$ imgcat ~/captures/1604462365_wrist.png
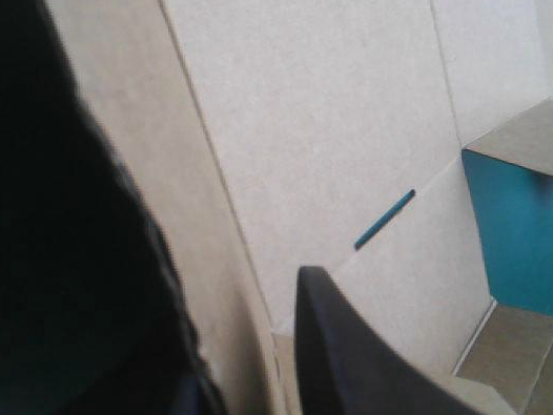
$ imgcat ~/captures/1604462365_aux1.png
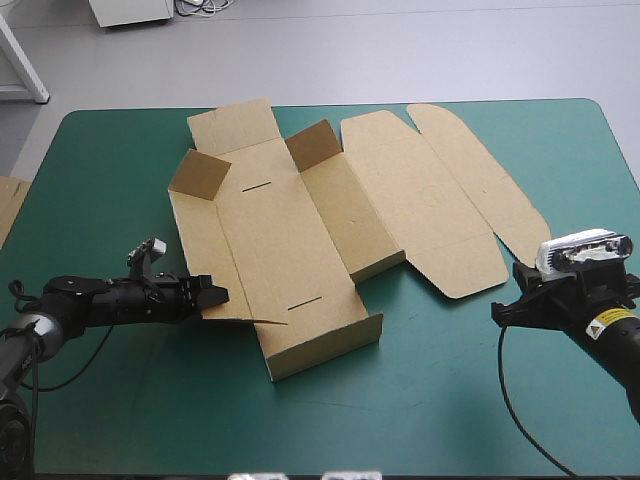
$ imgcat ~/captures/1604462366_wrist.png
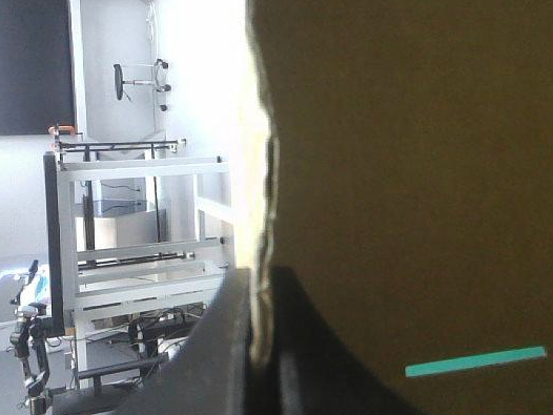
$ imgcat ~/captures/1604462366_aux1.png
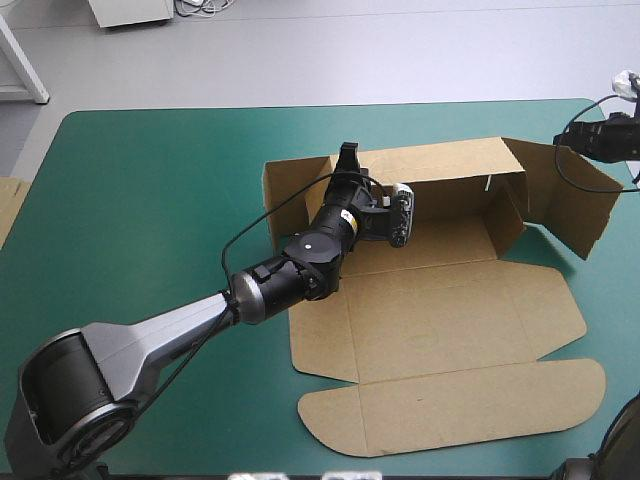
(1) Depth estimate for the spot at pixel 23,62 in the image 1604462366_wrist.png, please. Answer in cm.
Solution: 474.5 cm
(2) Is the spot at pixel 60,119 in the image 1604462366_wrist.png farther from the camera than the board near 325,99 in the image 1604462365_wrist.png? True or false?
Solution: True
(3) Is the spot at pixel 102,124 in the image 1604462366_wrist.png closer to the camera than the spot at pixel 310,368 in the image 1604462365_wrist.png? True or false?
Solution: False
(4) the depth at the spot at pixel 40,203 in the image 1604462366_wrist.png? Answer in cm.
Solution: 474.5 cm
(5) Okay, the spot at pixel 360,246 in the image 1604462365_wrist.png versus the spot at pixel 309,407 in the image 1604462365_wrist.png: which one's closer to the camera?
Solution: The spot at pixel 309,407 in the image 1604462365_wrist.png
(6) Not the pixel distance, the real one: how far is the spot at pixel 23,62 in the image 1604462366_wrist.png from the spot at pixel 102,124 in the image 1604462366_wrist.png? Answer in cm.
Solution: 90.7 cm
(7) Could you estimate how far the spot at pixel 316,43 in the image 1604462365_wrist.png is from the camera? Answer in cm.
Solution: 21.3 cm
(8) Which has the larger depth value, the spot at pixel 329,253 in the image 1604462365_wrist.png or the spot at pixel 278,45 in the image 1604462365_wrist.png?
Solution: The spot at pixel 329,253 in the image 1604462365_wrist.png
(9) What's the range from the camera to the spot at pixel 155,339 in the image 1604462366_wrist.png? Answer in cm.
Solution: 344.8 cm
